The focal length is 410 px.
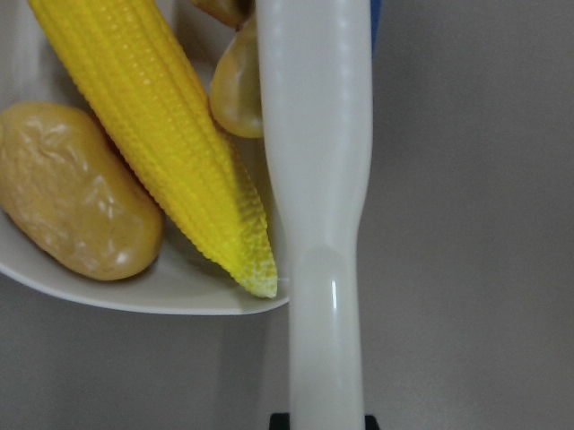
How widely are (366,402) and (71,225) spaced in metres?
0.184

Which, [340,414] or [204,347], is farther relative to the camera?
[204,347]

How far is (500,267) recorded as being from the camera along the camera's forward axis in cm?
22.4

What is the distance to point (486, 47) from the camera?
0.208 meters

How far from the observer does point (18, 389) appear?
25.3cm

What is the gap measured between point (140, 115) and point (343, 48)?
9.1 centimetres

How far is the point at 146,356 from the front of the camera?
24.4cm

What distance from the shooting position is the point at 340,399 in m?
0.128

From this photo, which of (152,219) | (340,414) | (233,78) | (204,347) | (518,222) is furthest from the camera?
(204,347)

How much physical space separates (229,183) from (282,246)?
4.7 cm

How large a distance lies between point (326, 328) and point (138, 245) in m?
0.103

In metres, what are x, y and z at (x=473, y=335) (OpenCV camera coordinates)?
(0.103, 0.068, 0.230)

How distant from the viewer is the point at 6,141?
0.588 feet

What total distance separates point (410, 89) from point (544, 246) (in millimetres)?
111

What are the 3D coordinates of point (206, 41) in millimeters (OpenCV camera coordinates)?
(-42, -89, 214)

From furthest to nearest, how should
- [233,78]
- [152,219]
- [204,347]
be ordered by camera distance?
[204,347] → [152,219] → [233,78]

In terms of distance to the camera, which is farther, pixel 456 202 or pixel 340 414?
pixel 456 202

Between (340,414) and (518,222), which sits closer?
(340,414)

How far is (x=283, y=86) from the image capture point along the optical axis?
0.134 metres

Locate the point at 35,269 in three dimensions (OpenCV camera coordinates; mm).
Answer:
(-118, 26, 194)

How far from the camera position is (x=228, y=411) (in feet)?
0.807

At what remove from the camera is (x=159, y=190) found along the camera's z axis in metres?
0.185
